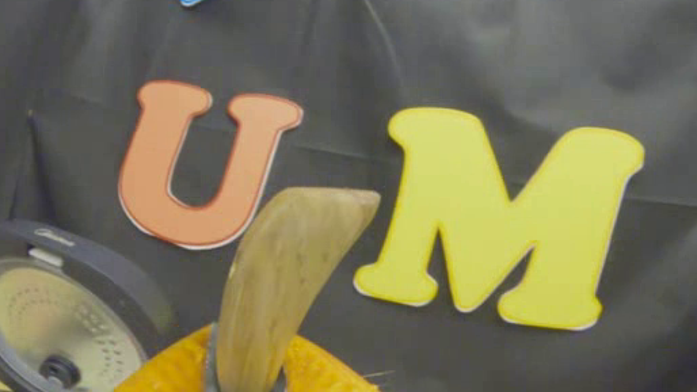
Input: What distance separates the spoon at x=282, y=270 from the camera? No need to be exact.
Output: It's 11 cm away.
Input: Report the depth value at the surface at x=297, y=258. No need to be exact.
Output: It's roughly 11 cm from the lens.
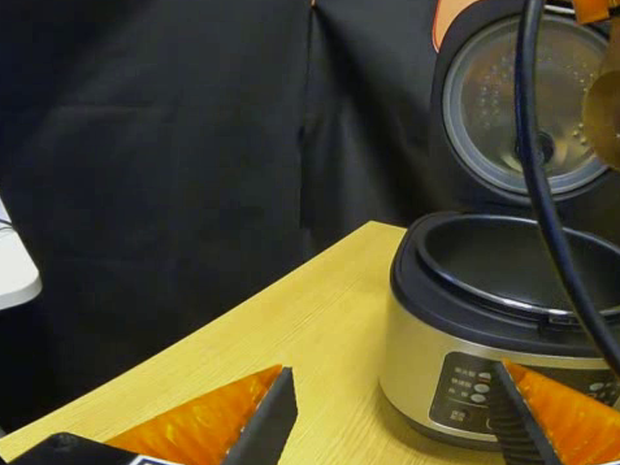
Input: What distance separates the surface at x=408, y=237 from the camera? No need to be exact.
Output: It's 31 cm away.
Input: Report the depth value at the cooker at x=524, y=316. No need to be exact.
Output: It's roughly 21 cm from the lens.
